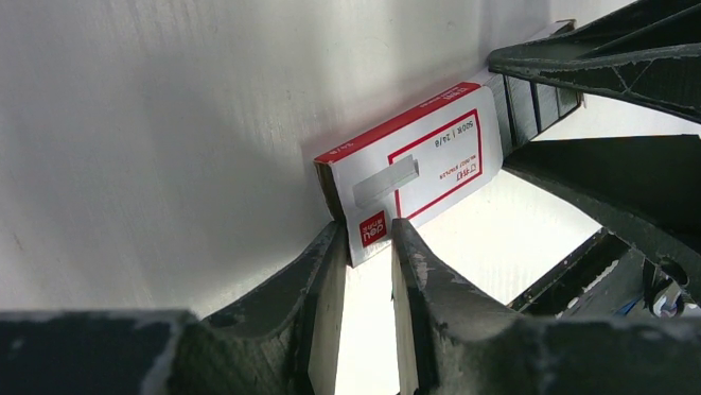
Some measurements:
Input: Say the depth of the small red-and-white cardboard box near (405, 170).
(A) 6 inches
(B) 1 inch
(C) 3 inches
(D) 2 inches
Output: A
Input: Need to know: does aligning with the small red-and-white cardboard box require a leftward move of the jaws?
(A) No
(B) Yes
Output: A
